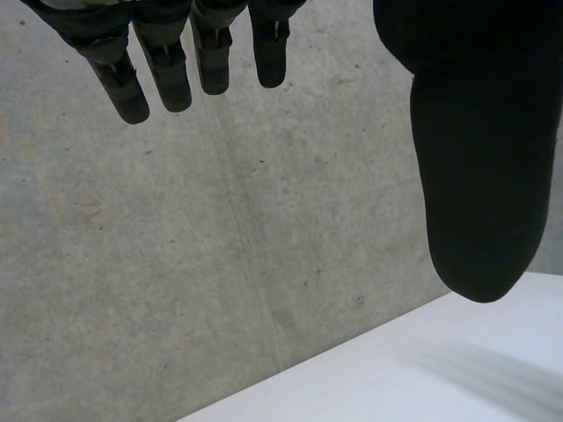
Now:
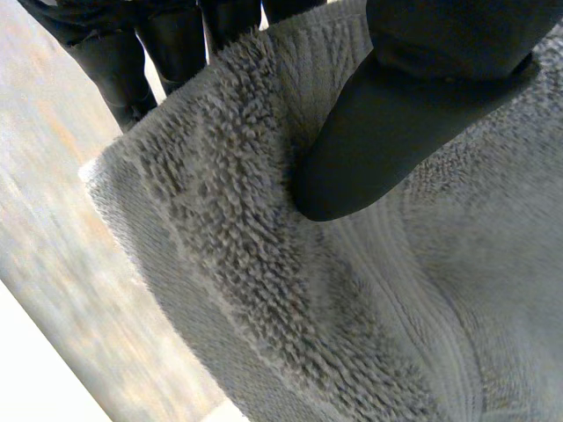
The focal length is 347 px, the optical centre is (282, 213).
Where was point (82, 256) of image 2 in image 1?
out of view
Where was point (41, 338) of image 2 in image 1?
out of view
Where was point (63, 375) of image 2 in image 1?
out of view
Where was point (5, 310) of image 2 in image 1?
out of view
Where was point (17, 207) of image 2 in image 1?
out of view
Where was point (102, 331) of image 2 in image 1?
out of view
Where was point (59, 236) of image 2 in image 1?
out of view
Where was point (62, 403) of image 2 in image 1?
out of view
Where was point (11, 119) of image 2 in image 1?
out of view
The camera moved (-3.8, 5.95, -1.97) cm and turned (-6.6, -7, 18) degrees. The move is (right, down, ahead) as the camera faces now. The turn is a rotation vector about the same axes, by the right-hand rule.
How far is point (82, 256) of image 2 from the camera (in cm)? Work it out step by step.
In image 1: out of view, so can't triangulate
Estimated depth: about 62.3 cm
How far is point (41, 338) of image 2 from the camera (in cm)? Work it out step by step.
In image 1: out of view, so can't triangulate
Estimated depth: about 59.8 cm
